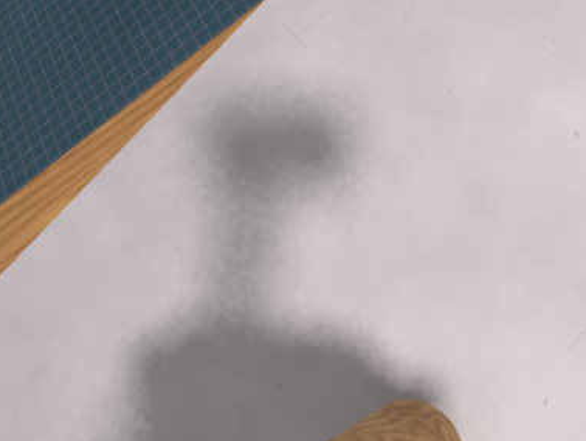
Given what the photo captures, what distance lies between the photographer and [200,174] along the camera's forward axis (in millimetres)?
233

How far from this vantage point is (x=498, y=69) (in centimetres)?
18.1

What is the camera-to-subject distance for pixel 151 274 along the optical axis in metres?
0.23

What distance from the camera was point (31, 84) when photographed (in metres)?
1.79

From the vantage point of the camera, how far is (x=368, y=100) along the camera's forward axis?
0.667 feet

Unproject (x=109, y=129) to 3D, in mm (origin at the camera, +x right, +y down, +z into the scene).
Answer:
(-89, -46, 264)

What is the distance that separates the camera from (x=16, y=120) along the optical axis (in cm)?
179.0

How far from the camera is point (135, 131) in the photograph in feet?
0.84

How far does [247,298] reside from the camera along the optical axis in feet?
0.69

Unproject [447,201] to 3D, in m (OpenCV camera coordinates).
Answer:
(0.058, -0.007, 0.181)

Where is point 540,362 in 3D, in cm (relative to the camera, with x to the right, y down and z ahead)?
(8.2, 4.7, 15.8)

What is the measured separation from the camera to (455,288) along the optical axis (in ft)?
0.57
